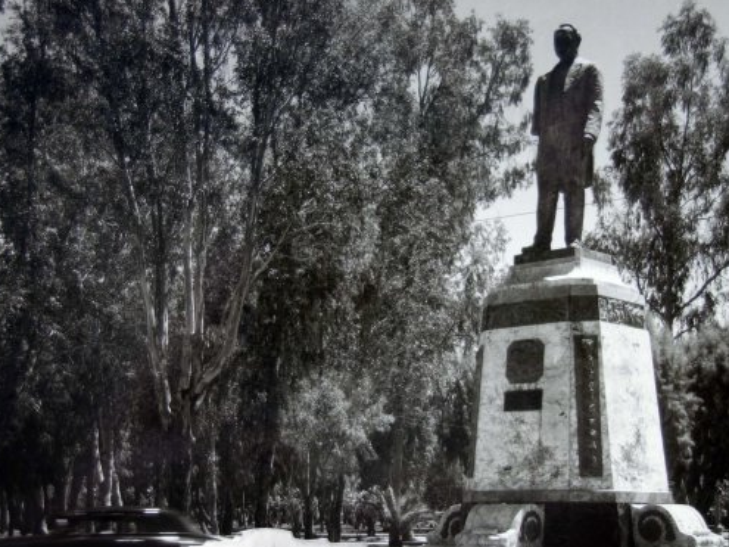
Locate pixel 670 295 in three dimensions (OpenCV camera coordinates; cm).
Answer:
(971, 70, 3375)

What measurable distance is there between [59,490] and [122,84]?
17944mm

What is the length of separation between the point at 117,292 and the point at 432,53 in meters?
11.6

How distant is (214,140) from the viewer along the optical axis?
23609 mm

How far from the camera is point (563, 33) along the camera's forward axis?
1255cm

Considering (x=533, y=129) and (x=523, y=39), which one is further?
(x=523, y=39)

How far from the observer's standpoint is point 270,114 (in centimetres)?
2378

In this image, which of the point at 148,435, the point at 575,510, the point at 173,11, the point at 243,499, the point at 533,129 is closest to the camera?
the point at 575,510

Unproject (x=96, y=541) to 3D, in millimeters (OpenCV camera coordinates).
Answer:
(-3823, 3823, 15203)

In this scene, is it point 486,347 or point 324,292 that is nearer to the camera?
point 486,347

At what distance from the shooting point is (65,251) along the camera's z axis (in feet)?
97.1

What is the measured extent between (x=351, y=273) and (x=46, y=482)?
14.1 metres

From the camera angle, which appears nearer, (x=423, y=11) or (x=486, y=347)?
(x=486, y=347)

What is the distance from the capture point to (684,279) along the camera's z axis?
110 feet

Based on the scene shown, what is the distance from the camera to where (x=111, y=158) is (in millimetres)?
23726

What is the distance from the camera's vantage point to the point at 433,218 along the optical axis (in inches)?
1082

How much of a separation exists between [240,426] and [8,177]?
30.7 feet

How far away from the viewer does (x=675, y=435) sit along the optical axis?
95.8 feet

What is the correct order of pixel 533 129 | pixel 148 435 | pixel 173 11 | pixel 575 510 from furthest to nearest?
pixel 148 435, pixel 173 11, pixel 533 129, pixel 575 510

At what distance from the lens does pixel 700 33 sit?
34.8 m

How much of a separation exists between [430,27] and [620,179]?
8232mm

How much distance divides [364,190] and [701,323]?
14.8 metres

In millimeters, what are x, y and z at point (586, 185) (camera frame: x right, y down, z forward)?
(2562, -1017, 12332)
